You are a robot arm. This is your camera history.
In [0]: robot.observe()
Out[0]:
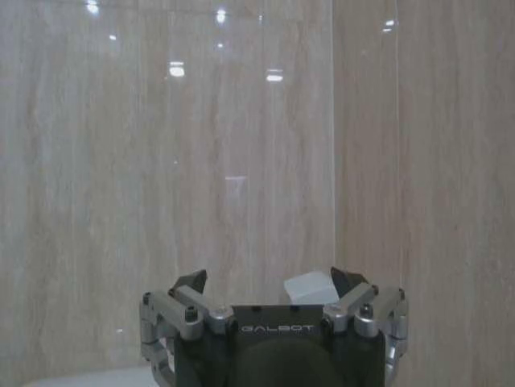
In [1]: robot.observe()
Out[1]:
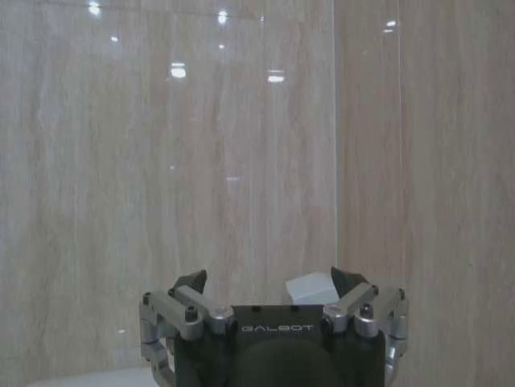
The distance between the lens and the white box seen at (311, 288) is 538 millimeters.
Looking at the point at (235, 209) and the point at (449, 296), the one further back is the point at (235, 209).
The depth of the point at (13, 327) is 558 millimeters.
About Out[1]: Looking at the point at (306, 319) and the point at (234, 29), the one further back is the point at (234, 29).
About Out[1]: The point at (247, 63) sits 629 millimeters from the camera.
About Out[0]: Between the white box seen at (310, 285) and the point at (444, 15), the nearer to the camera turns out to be the point at (444, 15).
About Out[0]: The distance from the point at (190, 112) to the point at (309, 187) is 313 millimeters.
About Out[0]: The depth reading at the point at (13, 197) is 564 millimeters.
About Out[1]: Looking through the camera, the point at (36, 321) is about 565 millimeters away.
